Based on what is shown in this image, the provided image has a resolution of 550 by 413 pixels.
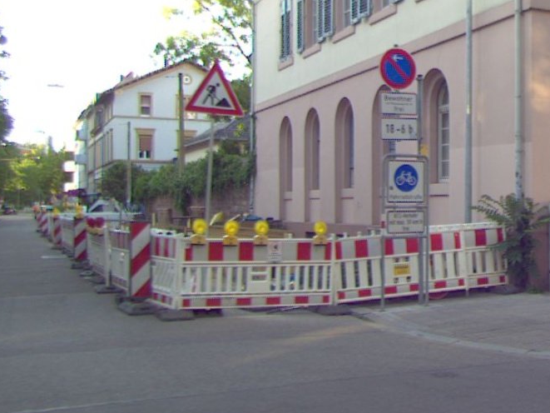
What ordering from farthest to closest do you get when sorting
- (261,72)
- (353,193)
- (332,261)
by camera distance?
(261,72) > (353,193) > (332,261)

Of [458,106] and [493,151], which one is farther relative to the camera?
[458,106]

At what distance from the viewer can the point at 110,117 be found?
73.3 meters

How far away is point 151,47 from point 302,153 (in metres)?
17.0

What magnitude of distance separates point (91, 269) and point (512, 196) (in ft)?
29.0

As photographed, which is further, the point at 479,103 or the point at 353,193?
the point at 353,193

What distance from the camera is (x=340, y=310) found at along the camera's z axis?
37.5ft

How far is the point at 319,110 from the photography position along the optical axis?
72.6ft

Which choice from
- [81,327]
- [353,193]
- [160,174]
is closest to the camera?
[81,327]

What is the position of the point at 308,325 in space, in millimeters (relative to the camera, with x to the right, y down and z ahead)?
(419, 1353, 9998)

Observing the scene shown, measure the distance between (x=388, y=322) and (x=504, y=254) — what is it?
147 inches

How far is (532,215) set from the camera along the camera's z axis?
41.5 ft

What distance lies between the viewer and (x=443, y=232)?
490 inches

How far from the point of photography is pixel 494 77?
13508 millimetres

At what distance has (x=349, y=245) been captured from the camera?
12124mm

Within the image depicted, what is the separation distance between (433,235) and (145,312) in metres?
4.24

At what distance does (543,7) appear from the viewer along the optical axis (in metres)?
12.6

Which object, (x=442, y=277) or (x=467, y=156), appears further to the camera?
(x=467, y=156)

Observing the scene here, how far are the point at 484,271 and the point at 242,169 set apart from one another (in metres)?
17.0

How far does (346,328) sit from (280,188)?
16.0 metres

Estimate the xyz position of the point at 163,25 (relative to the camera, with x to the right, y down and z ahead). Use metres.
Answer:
(-4.75, -7.81, 38.76)

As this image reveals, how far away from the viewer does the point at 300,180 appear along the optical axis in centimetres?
2376

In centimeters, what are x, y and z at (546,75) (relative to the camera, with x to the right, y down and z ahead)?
(434, -205, 1269)
